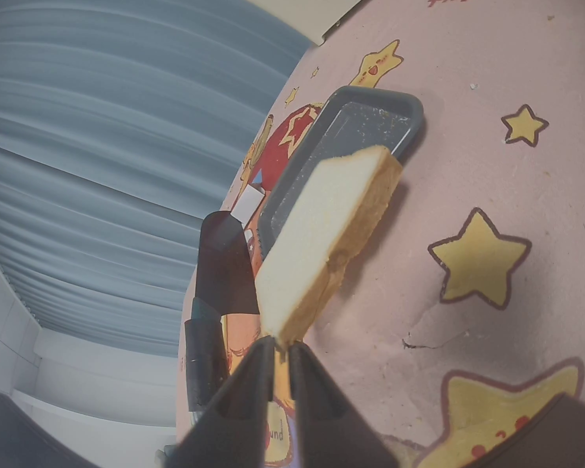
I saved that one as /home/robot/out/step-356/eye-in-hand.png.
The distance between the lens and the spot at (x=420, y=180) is 3.4 inches.
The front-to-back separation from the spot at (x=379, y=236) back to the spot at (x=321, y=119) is 2.3 inches.
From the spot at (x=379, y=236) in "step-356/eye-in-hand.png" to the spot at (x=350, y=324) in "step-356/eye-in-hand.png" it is 1.9 inches.
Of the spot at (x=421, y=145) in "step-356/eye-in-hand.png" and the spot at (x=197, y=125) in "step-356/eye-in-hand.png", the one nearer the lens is the spot at (x=421, y=145) in "step-356/eye-in-hand.png".
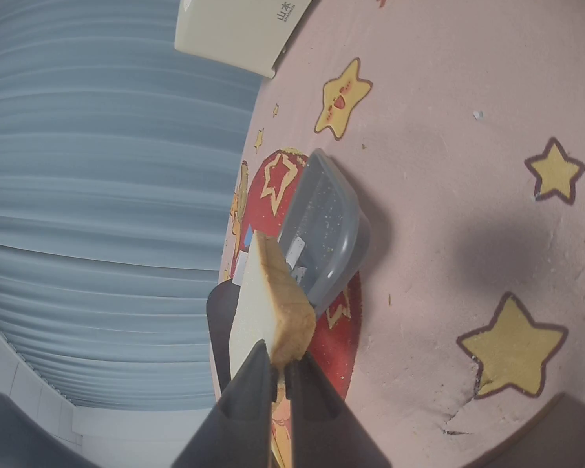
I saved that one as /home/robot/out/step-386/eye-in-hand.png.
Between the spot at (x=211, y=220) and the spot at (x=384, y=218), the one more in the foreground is the spot at (x=384, y=218).
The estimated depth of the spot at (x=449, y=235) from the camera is 2.6 inches.
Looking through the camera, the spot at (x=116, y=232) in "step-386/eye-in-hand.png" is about 31.2 inches away.
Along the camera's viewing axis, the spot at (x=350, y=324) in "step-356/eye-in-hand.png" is 3.9 inches out.
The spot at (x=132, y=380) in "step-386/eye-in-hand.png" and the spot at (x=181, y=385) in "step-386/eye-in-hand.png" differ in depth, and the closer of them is the spot at (x=132, y=380) in "step-386/eye-in-hand.png".
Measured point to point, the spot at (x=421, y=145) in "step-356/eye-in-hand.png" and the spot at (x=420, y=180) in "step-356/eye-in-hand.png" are 0.8 inches apart.
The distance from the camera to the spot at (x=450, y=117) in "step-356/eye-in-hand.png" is 3.0 inches.
